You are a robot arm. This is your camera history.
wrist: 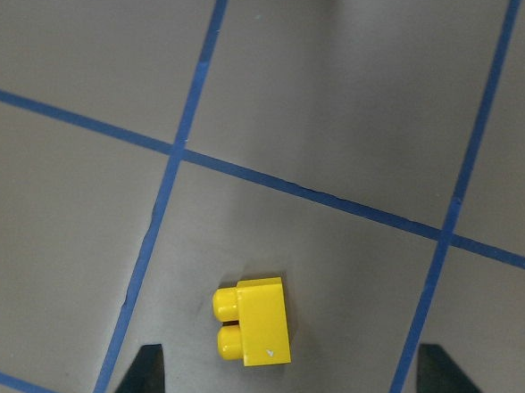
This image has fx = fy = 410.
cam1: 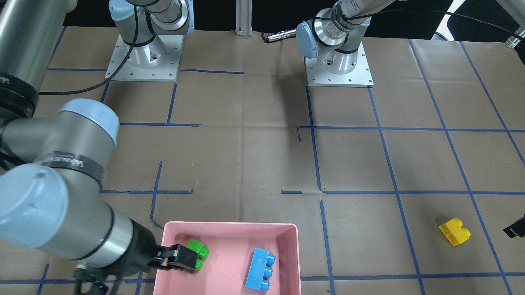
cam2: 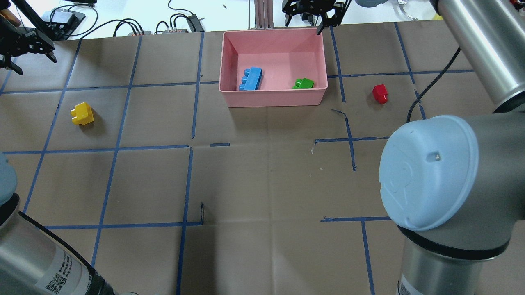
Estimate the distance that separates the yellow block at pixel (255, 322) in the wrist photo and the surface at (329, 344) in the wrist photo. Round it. about 7cm
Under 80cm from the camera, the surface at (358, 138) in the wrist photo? yep
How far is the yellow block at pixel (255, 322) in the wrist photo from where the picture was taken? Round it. about 33cm
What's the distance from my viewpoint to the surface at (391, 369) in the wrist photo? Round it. about 35cm
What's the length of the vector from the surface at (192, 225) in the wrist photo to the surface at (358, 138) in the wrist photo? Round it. about 16cm
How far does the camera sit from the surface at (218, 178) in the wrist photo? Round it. about 36cm
